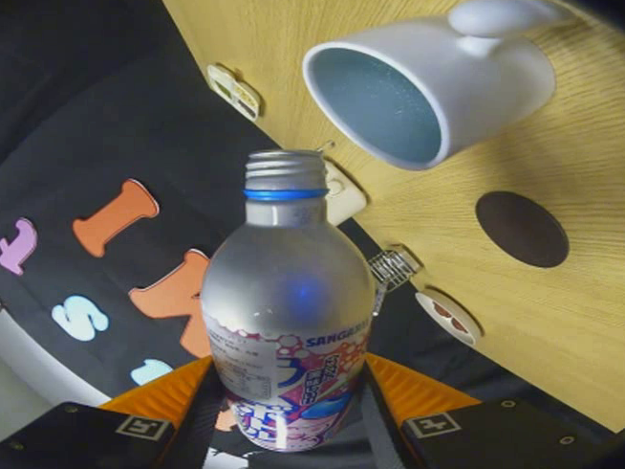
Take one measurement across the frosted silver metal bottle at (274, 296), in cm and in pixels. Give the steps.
Real size: about 5.9 cm
Opposite edges: (203, 284), (371, 314)
Apparent size = sqrt((371 - 203)^2 + (314 - 284)^2) = 171 px
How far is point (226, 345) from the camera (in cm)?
10.2
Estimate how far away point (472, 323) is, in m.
0.425
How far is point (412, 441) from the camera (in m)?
0.063
